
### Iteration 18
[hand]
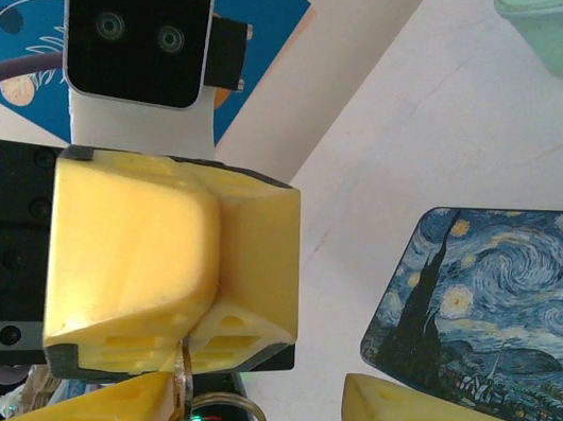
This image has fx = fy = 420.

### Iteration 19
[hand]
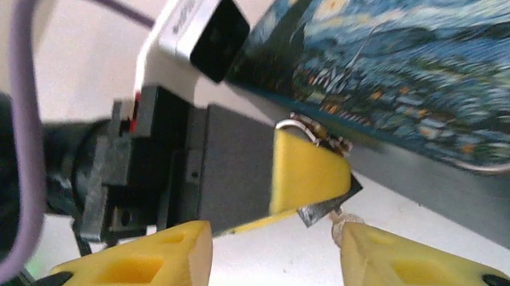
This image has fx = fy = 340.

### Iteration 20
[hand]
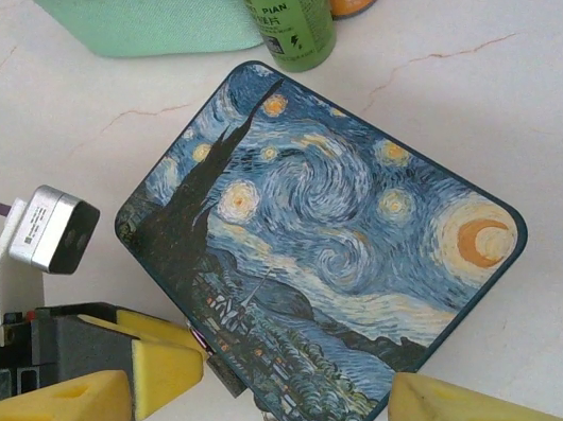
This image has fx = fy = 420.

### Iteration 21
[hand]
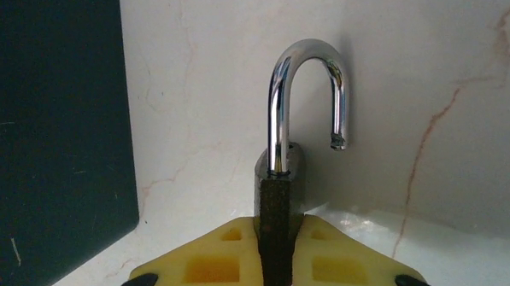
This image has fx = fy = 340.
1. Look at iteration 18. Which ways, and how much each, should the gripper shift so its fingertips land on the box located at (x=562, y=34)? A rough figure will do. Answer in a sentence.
Relative to the jaws and in their own frame, the box located at (x=562, y=34) is 23 cm to the right, 7 cm up and 28 cm forward.
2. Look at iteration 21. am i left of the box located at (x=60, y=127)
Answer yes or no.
No
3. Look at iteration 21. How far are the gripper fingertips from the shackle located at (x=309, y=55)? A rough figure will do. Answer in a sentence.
The Euclidean distance from the gripper fingertips to the shackle located at (x=309, y=55) is 5 cm.
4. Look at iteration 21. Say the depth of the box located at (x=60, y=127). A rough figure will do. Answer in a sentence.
The image puts the box located at (x=60, y=127) at a depth of 11 cm.
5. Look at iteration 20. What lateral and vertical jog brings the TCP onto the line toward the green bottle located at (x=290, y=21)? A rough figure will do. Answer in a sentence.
In the plane perpendicular to the gripper's axis, the tool must move to align with the green bottle located at (x=290, y=21) by 2 cm to the right and 8 cm up.
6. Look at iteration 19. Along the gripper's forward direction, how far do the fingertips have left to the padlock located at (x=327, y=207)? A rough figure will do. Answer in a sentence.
For the fingertips to be even with the padlock located at (x=327, y=207), the arm must advance 5 cm.
